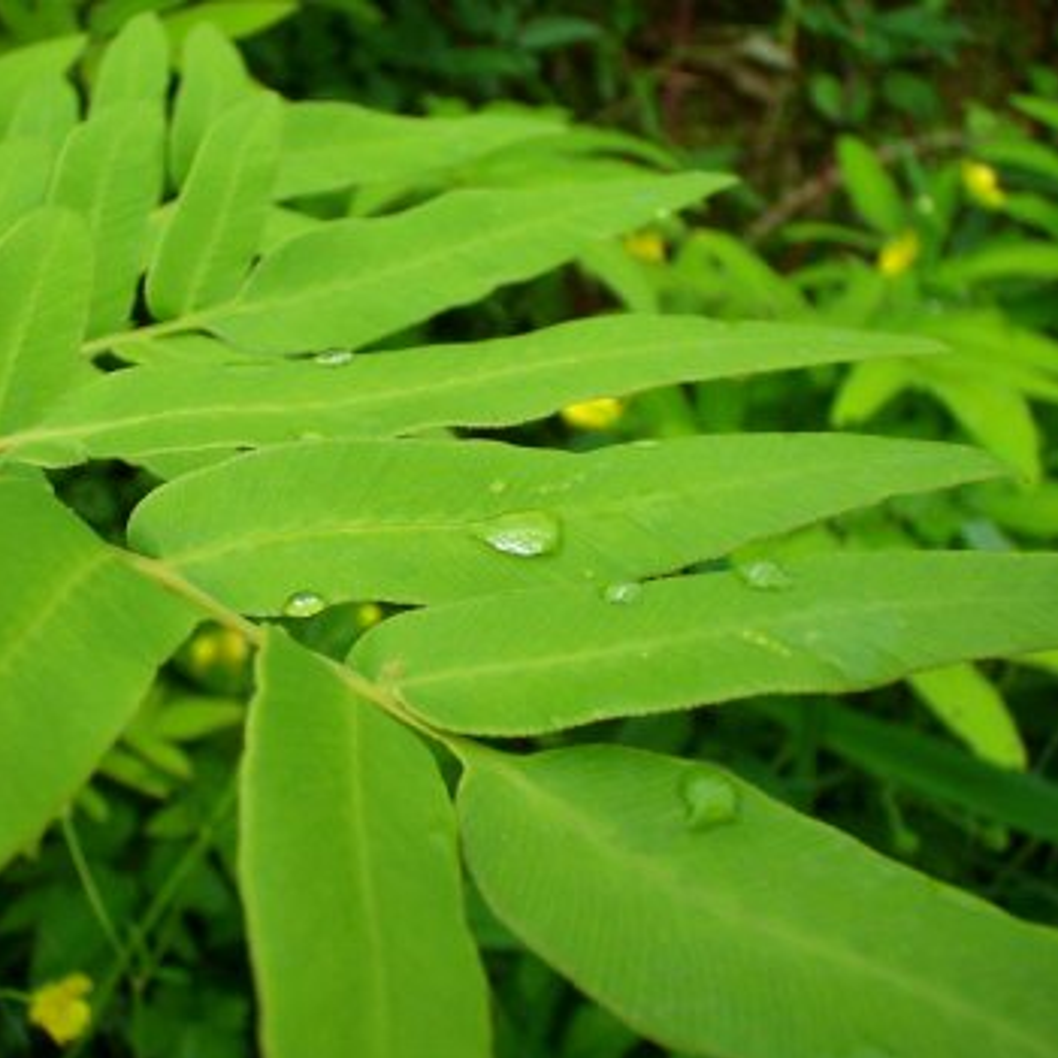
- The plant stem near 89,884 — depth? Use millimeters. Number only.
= 339
